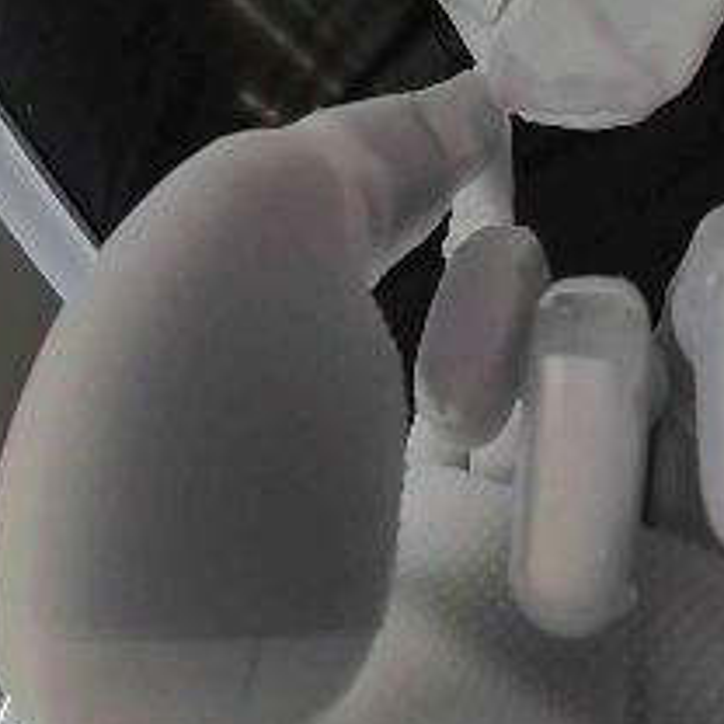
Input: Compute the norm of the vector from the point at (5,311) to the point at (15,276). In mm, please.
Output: About 104mm.
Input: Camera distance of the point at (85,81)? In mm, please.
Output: About 1208mm.
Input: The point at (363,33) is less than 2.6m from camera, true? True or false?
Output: True.
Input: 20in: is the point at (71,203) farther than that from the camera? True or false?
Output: True.
